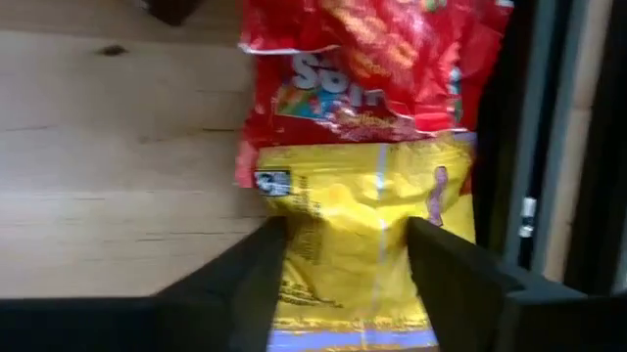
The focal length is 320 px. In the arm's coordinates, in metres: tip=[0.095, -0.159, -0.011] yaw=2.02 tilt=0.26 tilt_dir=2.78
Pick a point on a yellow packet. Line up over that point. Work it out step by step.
Yellow packet: pixel (367, 225)
Going straight down, the gripper lands at: (350, 229)
Gap right in the image ≈ 0.002 m
Gap up in the image ≈ 0.006 m
Image right, in the arm's axes = (cos(yaw), sin(yaw)) = (cos(2.02), sin(2.02)) = (-0.434, 0.901)
Image up, in the arm's axes = (-sin(yaw), cos(yaw)) = (-0.901, -0.434)
Move = gap right × image right + gap up × image up = 0.002 × (-0.434, 0.901) + 0.006 × (-0.901, -0.434) = (-0.006, -0.001) m
New position = tip + move = (0.095, -0.159) + (-0.006, -0.001) = (0.089, -0.160) m
Length of the move = √((-0.006)² + (-0.001)²) = 0.006 m
Lined up before the move (within 0.02 m)? 0.006 < 0.02, so yes
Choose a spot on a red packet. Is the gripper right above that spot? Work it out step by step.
Red packet: pixel (367, 64)
Going straight down, the gripper lands at: (350, 229)
Gap right in the image ≈ -0.003 m
Gap up in the image ≈ 0.050 m
Image right, in the arm's axes = (cos(yaw), sin(yaw)) = (cos(2.02), sin(2.02)) = (-0.434, 0.901)
Image up, in the arm's axes = (-sin(yaw), cos(yaw)) = (-0.901, -0.434)
Move = gap right × image right + gap up × image up = -0.003 × (-0.434, 0.901) + 0.050 × (-0.901, -0.434) = (-0.044, -0.024) m
New position = tip + move = (0.095, -0.159) + (-0.044, -0.024) = (0.051, -0.183) m
Length of the move = √((-0.044)² + (-0.024)²) = 0.050 m
Lined up (within 0.02 m)? 0.050 ≥ 0.02, so no
